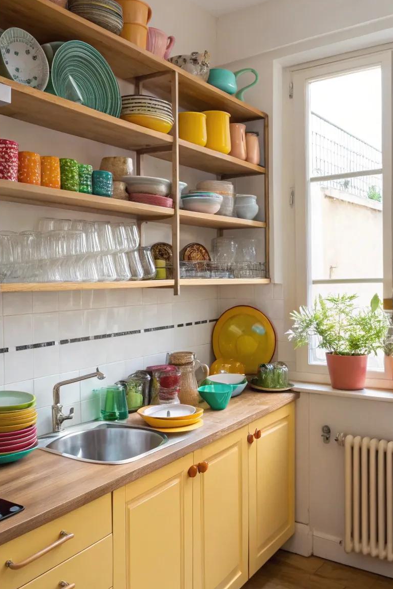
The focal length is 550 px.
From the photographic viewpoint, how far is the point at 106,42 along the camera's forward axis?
1998 millimetres

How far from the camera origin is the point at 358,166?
9.37 ft

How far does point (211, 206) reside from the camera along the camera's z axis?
8.35ft

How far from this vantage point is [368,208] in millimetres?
2829

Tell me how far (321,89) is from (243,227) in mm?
855

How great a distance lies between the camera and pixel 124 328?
2.46 m

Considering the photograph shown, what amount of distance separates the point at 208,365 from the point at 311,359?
21.8 inches

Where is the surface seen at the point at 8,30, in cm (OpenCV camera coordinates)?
(-59, -83, 169)

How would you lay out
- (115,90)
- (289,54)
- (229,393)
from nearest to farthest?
(115,90) → (229,393) → (289,54)

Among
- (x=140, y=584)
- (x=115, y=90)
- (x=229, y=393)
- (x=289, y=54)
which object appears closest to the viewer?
(x=140, y=584)

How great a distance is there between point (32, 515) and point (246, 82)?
2.52 m

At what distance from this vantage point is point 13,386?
6.41 ft

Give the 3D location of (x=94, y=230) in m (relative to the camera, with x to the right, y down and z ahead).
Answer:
(-0.37, -0.23, 2.00)

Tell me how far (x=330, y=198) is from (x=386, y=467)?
1.36 meters

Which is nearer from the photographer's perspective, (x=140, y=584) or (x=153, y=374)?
(x=140, y=584)

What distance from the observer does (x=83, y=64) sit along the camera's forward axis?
197cm

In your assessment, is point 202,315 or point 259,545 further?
point 202,315

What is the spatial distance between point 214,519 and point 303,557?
981 millimetres

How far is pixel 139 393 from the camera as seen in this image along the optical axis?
2.40 metres

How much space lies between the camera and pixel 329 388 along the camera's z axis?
2.81 metres

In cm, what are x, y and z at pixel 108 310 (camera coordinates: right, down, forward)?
(-38, 7, 237)

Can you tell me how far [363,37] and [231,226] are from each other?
3.72 ft
